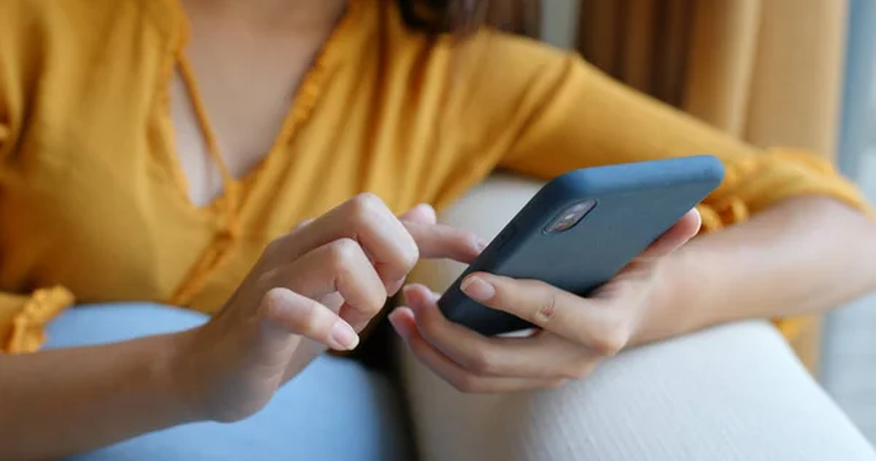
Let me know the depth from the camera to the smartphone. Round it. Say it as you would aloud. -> Fifty-eight centimetres.
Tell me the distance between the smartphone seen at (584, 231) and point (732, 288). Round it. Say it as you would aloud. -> Eighteen centimetres.
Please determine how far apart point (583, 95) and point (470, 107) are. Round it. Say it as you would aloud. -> Seven centimetres.
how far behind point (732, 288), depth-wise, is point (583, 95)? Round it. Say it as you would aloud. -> Eleven centimetres.
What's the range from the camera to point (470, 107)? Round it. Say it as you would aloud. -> Eighty-four centimetres.
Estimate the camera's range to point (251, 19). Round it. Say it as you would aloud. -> Eighty-two centimetres.
